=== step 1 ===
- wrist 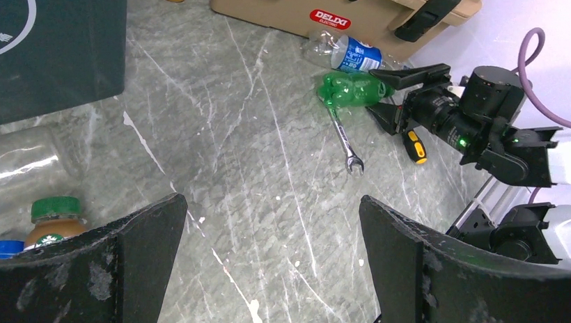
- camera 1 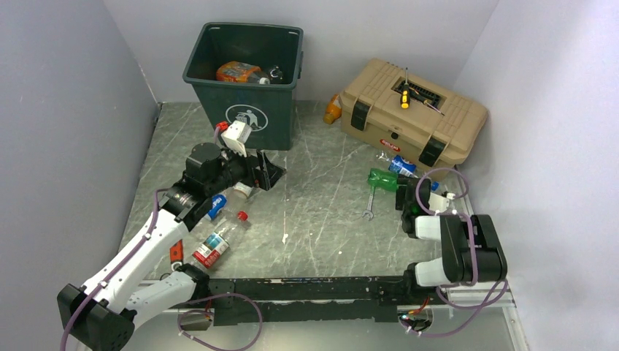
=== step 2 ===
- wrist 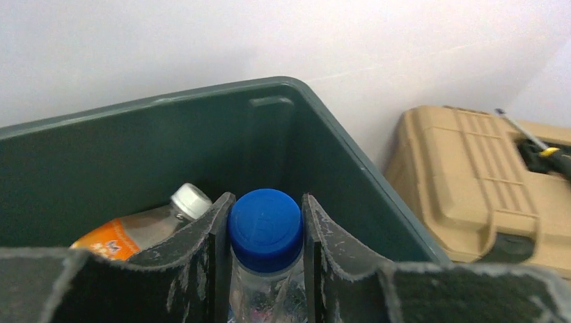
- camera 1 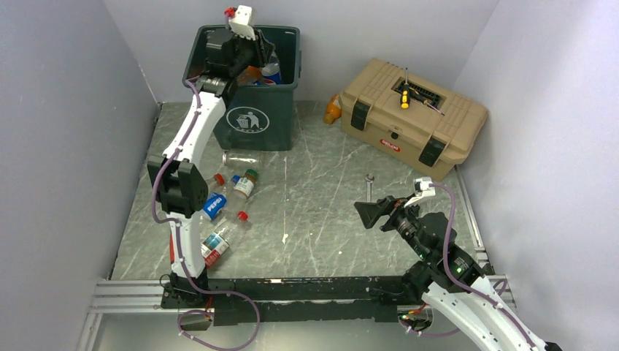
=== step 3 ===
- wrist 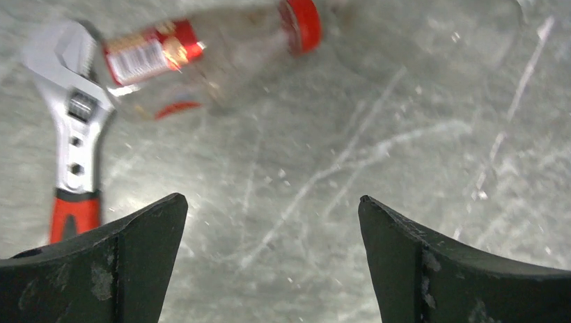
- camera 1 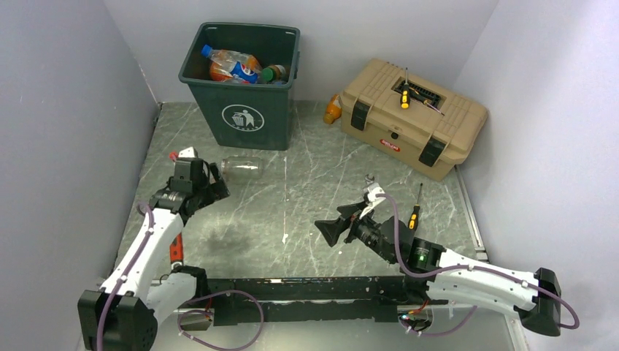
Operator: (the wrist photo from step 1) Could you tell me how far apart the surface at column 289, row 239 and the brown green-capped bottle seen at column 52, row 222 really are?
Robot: Just about 27.1 centimetres.
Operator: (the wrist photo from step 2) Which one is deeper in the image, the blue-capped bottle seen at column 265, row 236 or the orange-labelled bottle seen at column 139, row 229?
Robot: The orange-labelled bottle is further away.
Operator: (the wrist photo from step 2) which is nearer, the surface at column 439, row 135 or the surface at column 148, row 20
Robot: The surface at column 148, row 20 is closest.
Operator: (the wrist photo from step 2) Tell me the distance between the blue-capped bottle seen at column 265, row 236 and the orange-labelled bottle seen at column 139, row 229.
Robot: 19.9 centimetres or so.
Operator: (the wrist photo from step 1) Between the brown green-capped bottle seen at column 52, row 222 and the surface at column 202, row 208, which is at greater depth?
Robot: The surface at column 202, row 208 is farther.
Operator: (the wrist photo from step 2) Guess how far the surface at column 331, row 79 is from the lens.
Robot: It's about 35.8 centimetres away.
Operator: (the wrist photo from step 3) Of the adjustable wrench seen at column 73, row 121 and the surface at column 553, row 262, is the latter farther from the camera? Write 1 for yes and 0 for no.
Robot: 1
